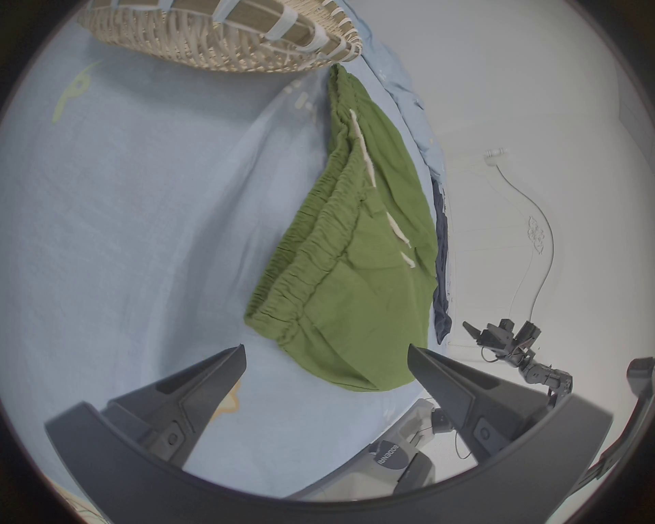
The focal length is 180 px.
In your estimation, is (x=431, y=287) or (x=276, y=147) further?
(x=431, y=287)

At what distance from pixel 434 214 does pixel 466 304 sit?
21.48 inches

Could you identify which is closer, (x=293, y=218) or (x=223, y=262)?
(x=223, y=262)

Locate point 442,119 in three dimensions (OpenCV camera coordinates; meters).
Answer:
(1.041, -1.293, 1.147)

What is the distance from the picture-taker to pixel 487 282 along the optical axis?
0.744 meters

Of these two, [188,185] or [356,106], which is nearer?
[188,185]

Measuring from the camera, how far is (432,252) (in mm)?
329

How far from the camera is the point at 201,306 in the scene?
81mm

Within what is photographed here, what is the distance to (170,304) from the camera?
69 mm

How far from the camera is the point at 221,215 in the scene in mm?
93

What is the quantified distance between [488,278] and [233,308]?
1.129 meters

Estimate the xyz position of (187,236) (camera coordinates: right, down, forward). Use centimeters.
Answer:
(-7.4, -1.4, 7.8)

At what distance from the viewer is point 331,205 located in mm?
116

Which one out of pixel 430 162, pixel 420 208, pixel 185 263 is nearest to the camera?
pixel 185 263

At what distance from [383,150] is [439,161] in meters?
0.795

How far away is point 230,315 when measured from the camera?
9.3 centimetres

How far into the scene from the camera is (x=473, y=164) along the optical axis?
955 millimetres

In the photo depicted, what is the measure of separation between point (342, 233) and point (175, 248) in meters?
0.099

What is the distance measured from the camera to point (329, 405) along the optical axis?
0.143 metres

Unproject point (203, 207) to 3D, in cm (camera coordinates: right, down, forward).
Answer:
(-6.9, -3.1, 8.5)

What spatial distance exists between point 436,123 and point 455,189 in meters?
0.812

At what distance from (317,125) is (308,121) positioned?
12mm

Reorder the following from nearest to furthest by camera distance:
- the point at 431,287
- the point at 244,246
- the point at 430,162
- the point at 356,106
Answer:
1. the point at 244,246
2. the point at 356,106
3. the point at 431,287
4. the point at 430,162
